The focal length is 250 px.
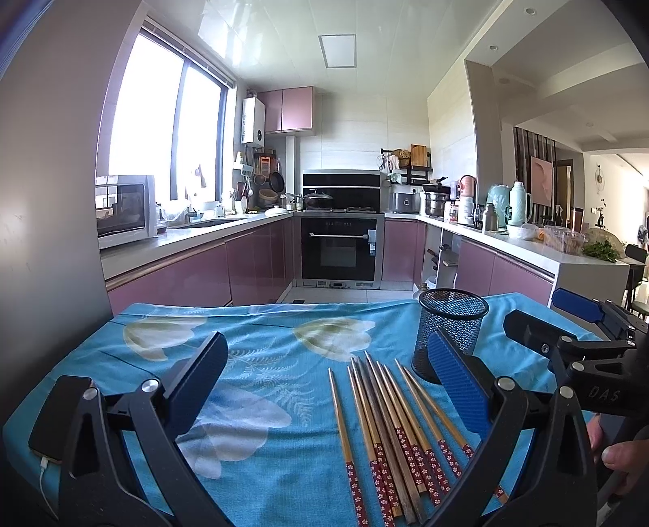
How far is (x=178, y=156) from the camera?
1.572 metres

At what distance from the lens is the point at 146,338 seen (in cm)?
32.0

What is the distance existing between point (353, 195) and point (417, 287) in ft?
4.020

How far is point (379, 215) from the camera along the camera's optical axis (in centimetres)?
238.9

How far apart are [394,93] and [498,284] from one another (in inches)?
104.62

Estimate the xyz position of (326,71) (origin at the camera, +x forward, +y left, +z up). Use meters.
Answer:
(2.029, 0.008, 1.954)

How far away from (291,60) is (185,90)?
3.366 ft

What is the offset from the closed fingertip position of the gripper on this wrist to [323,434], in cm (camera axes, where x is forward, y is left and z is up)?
(6.7, 0.3, -13.1)

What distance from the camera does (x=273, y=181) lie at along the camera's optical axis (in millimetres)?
2826

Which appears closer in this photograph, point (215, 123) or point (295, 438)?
point (295, 438)

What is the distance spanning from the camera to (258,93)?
2440 millimetres

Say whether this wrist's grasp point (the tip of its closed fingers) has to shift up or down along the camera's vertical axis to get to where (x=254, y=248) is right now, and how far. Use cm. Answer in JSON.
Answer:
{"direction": "up", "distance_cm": 11.8}

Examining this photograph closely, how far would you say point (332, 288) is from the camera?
8.562ft

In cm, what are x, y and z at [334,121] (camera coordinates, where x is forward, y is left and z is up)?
(271.3, -8.9, 172.1)

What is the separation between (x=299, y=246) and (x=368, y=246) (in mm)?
700

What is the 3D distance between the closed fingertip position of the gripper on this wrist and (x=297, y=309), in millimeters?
330

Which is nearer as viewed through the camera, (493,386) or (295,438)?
(493,386)

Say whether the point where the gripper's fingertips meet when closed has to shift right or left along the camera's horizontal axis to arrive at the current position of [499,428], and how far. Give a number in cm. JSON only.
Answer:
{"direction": "right", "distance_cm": 4.8}

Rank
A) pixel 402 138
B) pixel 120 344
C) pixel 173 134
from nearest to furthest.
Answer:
pixel 120 344
pixel 173 134
pixel 402 138

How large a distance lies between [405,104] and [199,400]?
3353 mm

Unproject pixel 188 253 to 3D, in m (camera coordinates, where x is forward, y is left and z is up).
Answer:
(0.847, 0.527, 0.031)

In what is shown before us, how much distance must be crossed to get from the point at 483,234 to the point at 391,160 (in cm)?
198.4

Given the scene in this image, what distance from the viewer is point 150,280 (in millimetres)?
630

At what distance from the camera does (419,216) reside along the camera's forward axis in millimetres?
2252

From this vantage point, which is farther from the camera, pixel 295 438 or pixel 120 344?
pixel 120 344

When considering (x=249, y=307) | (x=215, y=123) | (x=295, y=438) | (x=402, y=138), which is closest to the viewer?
(x=295, y=438)

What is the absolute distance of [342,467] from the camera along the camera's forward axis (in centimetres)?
15.9
